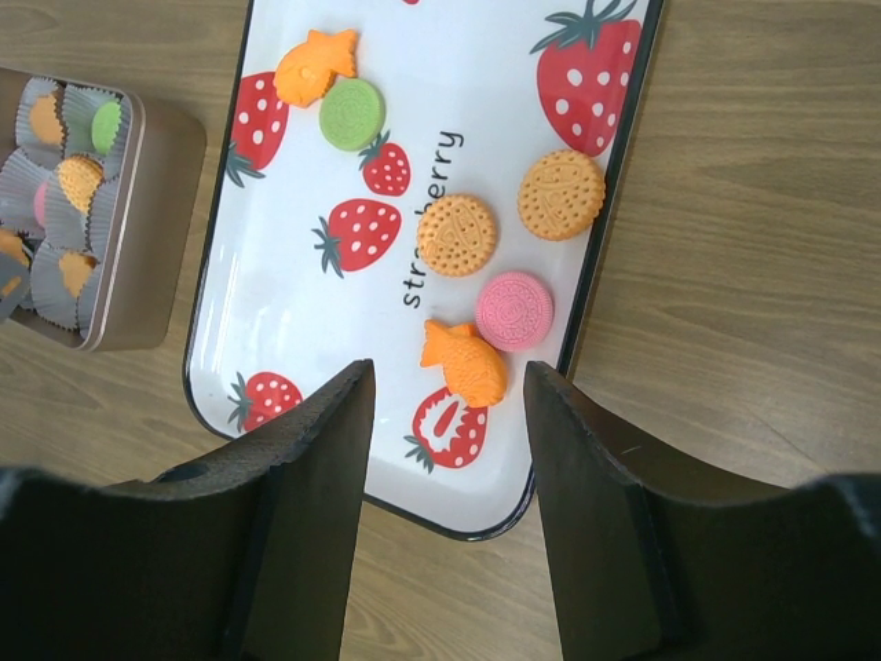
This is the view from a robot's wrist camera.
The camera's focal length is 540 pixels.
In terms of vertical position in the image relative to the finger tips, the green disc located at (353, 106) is further up.
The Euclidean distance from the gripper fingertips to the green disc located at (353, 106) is 25 cm.
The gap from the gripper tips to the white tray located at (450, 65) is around 24 cm.
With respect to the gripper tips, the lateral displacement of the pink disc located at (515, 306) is 4 cm to the right.
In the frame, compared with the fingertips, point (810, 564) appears lower.
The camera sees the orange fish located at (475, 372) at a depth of 30 cm.
